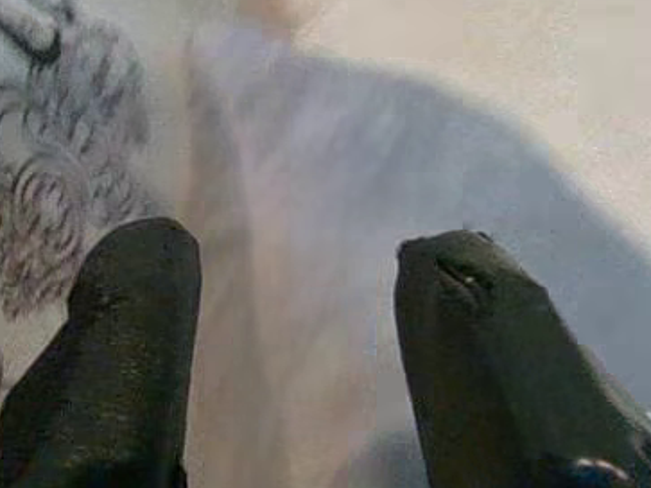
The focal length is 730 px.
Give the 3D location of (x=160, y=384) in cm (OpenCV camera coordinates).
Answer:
(-1.5, 1.3, 6.8)

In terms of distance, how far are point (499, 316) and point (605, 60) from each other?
0.596 m

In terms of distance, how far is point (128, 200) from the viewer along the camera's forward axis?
25.7cm

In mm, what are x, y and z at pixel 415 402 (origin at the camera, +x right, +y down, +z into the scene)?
(11, 20, 96)

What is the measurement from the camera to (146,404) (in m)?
0.065

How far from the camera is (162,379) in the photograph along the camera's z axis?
68 mm

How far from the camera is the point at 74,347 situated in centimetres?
7.0

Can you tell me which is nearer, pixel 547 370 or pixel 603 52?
pixel 547 370

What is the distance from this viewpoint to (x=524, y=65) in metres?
0.637

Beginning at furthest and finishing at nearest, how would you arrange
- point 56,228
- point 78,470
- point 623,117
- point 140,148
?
point 623,117
point 140,148
point 56,228
point 78,470

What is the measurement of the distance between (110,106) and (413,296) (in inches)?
8.20

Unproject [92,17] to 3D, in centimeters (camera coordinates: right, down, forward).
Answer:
(-9.8, -9.5, 29.3)

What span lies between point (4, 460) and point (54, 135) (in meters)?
0.178

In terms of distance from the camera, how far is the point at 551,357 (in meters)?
0.073

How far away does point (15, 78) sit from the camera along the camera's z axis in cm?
20.9

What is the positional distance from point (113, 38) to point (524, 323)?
272mm

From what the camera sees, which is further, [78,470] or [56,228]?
[56,228]

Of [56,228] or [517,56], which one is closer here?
[56,228]

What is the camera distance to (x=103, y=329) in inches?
2.82

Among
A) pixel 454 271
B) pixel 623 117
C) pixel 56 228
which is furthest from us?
pixel 623 117

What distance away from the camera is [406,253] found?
0.100m

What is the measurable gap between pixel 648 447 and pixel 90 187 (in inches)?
7.79

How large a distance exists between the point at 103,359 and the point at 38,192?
14.6 cm
